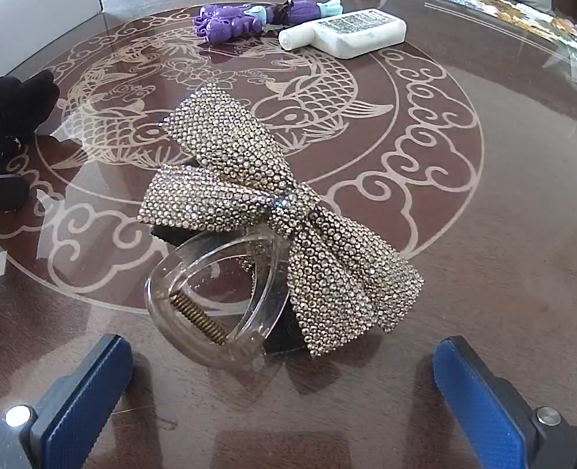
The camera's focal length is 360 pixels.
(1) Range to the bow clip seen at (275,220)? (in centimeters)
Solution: about 8.5 cm
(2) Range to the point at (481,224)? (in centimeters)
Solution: about 14.7 cm
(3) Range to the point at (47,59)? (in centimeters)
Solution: about 26.3 cm
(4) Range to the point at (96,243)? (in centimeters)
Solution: about 13.8 cm
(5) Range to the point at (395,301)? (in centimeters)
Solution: about 9.5 cm
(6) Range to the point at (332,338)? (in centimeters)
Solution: about 8.5 cm
